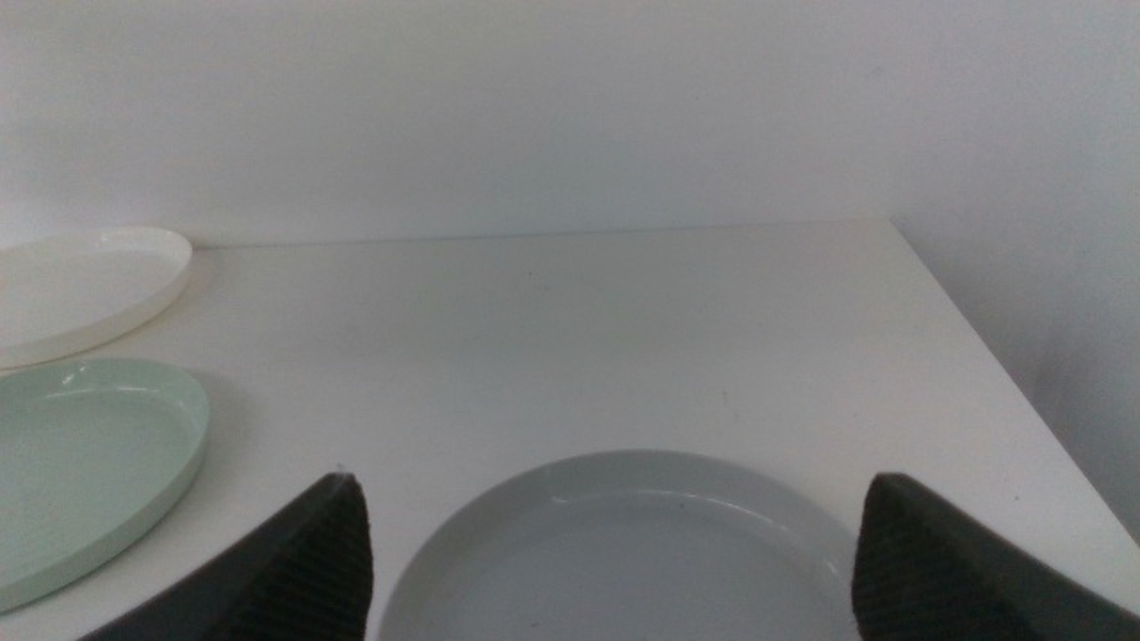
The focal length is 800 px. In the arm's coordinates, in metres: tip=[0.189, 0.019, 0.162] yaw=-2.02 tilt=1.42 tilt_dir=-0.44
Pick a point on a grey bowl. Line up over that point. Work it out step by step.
Grey bowl: at (613, 552)
Where the gripper would land: below the picture
Offset right in the picture ≈ 0.006 m
Offset up in the picture ≈ 0.163 m
Picture right, in the arm's axes = (cos(yaw), sin(yaw)) = (cos(-2.02), sin(-2.02)) = (-0.434, -0.901)
Picture up, in the arm's axes = (-sin(yaw), cos(yaw)) = (0.901, -0.434)
Move = offset right * picture right + offset up * picture up = 0.006 * (-0.434, -0.901) + 0.163 * (0.901, -0.434) = (0.144, -0.076) m
Goal = tip + move = (0.189, 0.019) + (0.144, -0.076) = (0.333, -0.057) m
Distance to move = sqrt(0.144^2 + (-0.076)^2) = 0.163 m
Lined up before moving (within 0.02 m)? 0.163 >= 0.02, so no
